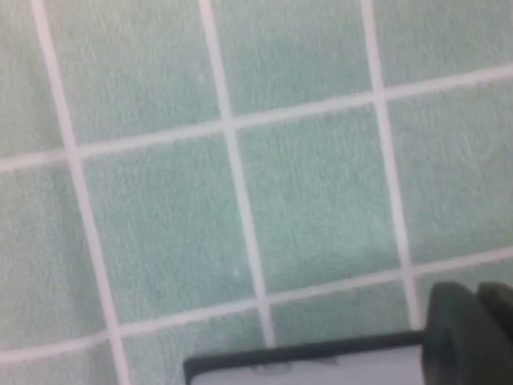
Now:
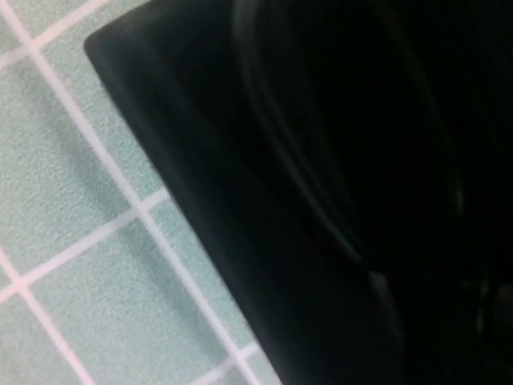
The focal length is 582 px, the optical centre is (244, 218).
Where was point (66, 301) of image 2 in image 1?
out of view
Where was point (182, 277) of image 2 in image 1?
out of view
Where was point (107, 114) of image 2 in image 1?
out of view
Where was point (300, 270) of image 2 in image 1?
out of view
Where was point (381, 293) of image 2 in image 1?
out of view
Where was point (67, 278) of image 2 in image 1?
out of view
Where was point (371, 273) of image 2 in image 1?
out of view
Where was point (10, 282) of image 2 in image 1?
out of view
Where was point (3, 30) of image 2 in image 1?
[96, 314]
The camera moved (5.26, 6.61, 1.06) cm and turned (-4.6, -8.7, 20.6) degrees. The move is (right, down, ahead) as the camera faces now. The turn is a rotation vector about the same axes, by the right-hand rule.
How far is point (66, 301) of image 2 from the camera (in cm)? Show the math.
In image 1: out of view, so can't triangulate
Estimated depth ≈ 15.5 cm
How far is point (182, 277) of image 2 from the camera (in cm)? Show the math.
In image 1: out of view, so can't triangulate
Estimated depth ≈ 15.3 cm
